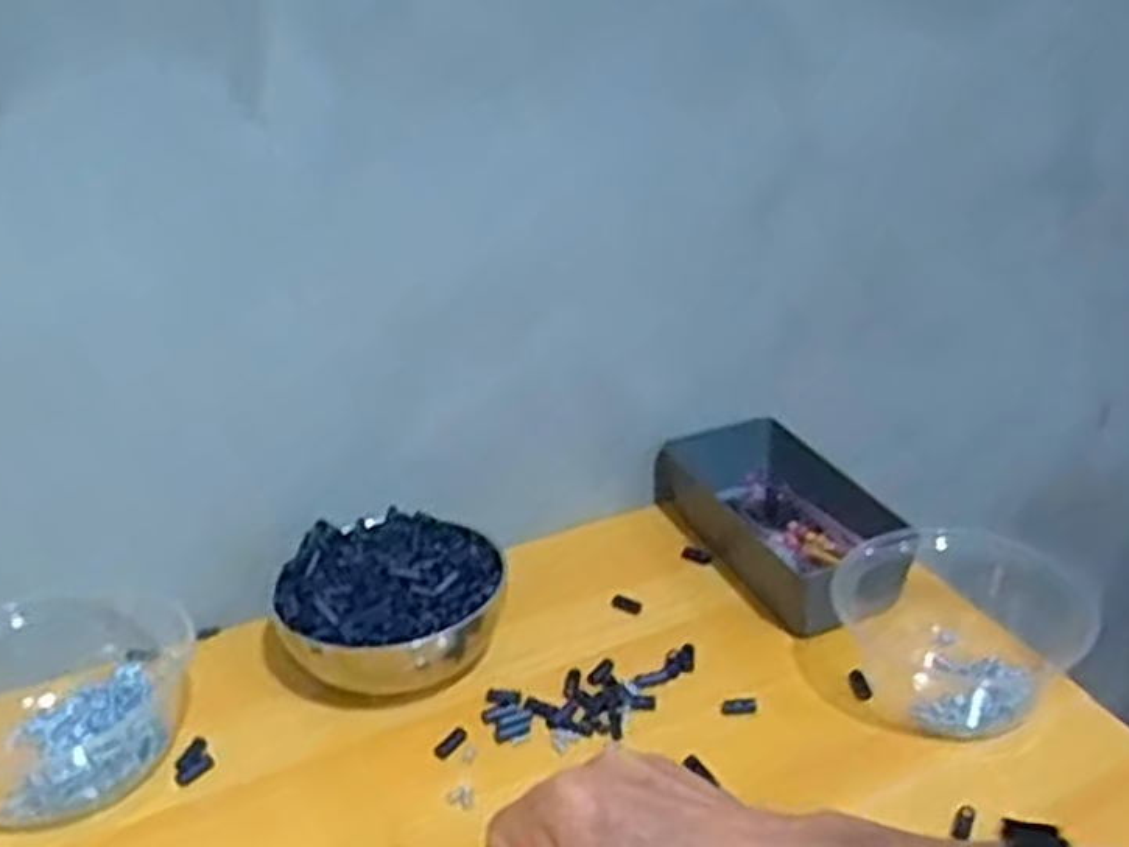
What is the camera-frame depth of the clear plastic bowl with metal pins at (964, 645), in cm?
63.5
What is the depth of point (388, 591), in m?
0.61
